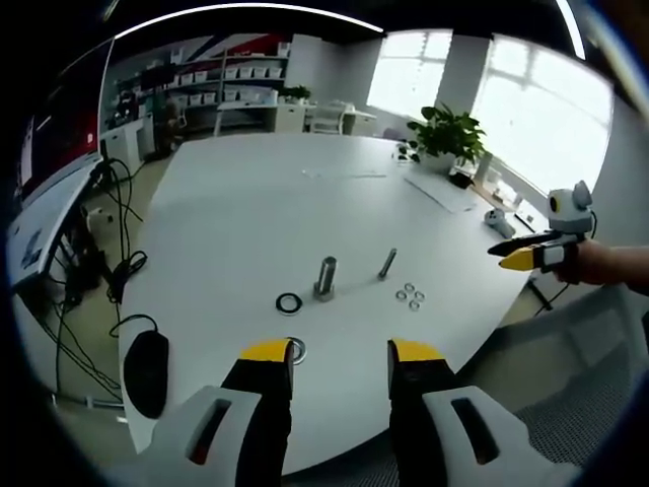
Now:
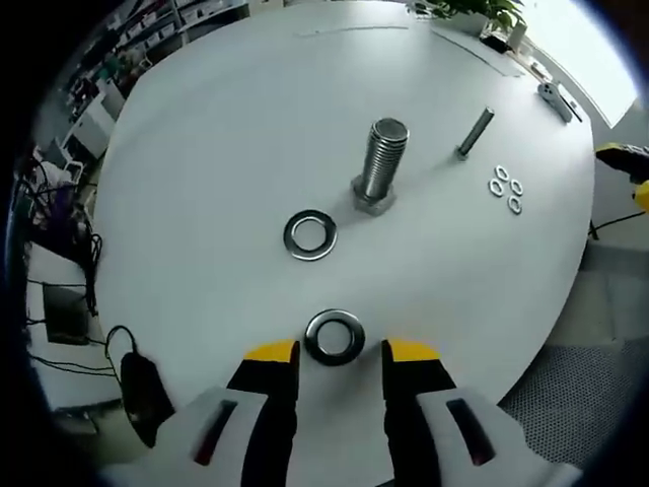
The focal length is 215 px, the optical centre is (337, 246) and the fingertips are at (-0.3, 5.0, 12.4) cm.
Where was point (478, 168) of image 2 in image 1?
[391, 285]
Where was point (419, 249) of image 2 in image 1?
[344, 321]
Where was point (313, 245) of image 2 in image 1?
[290, 308]
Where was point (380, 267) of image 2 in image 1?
[322, 325]
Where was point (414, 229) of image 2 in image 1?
[343, 311]
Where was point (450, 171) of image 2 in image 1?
[371, 286]
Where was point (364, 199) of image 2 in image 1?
[318, 293]
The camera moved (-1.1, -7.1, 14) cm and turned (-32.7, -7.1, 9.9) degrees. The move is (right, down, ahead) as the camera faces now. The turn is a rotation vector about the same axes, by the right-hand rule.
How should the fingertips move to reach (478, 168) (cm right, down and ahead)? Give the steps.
In image 1: (391, 285)
Lens distortion: too large to triangulate
Depth by eye ≈ 16.5 cm
Right of the camera ≈ 13.6 cm
Down from the camera ≈ -7.5 cm
From the fingertips = (right, down, depth) − fingertips = (13.6, -7.5, 16.5) − (-0.3, 5.0, 12.4) = (13.9, -12.5, 4.1) cm
Between the fingers? no
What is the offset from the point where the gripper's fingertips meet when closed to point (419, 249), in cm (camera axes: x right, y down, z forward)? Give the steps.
In image 1: (344, 321)
Lens distortion: too large to triangulate
Depth by eye ≈ 14.3 cm
Right of the camera ≈ 5.7 cm
Down from the camera ≈ 0.2 cm
From the fingertips = (right, down, depth) − fingertips = (5.7, 0.2, 14.3) − (-0.3, 5.0, 12.4) = (6.0, -4.8, 1.9) cm
Between the fingers? no
